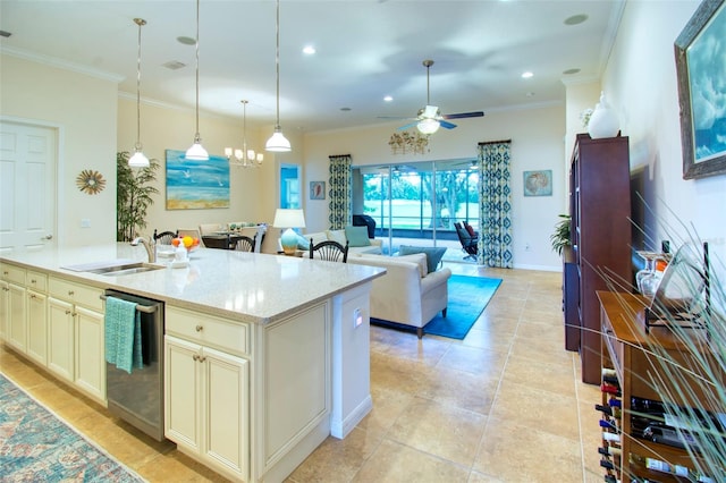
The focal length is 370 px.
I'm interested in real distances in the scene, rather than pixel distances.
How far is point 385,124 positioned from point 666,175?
7.22 m

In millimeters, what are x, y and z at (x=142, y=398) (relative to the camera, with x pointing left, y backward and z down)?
(1278, -2137, 910)

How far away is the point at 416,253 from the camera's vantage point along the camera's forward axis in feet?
14.8

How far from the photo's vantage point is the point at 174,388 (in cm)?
197

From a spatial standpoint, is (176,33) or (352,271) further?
(176,33)

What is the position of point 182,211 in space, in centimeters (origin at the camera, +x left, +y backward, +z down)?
(374, -762, -62)

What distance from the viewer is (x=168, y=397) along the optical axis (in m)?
2.00

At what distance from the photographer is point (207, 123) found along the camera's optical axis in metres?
8.13

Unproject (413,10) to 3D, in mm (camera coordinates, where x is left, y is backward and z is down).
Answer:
(-523, -3824, -2394)

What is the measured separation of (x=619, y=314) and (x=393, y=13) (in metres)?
3.62

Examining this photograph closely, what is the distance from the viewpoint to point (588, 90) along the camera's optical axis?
5.90 meters

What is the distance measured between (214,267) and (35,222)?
12.8 ft

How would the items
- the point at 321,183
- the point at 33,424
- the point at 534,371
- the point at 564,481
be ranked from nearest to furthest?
the point at 564,481 → the point at 33,424 → the point at 534,371 → the point at 321,183

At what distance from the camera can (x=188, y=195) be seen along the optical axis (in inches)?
304

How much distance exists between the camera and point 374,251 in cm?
751

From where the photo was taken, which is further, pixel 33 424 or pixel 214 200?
pixel 214 200

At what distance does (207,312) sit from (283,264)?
124cm

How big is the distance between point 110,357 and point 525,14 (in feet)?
15.6

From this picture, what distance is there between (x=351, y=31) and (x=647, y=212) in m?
3.51

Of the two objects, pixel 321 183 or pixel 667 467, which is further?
pixel 321 183

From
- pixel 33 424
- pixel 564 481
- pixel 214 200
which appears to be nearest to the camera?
pixel 564 481

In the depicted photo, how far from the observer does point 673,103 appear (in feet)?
7.49

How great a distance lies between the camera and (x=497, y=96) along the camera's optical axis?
6918 millimetres
